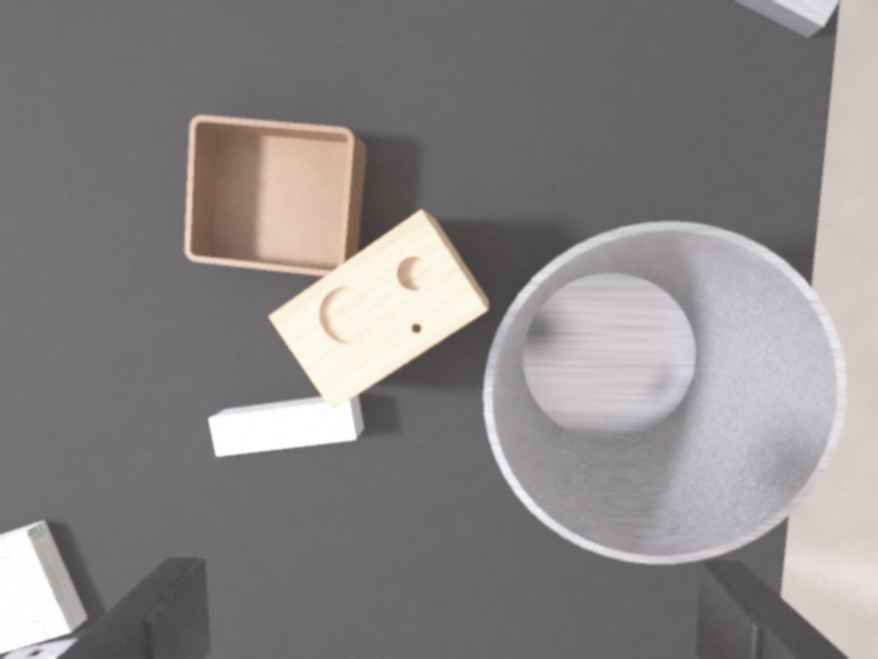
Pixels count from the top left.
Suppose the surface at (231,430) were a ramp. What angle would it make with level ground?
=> 0°
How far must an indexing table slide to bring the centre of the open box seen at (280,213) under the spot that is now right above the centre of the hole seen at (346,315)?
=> 3.2 inches
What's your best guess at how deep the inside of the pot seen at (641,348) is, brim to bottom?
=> 3.8 inches
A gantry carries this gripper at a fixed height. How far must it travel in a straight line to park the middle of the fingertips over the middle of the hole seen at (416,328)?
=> 2.0 inches
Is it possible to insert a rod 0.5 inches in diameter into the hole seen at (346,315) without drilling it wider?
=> Yes
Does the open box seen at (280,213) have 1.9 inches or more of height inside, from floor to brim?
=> No
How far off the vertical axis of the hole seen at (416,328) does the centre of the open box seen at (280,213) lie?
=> 4.3 inches
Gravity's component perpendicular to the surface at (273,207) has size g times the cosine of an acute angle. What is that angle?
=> 0°
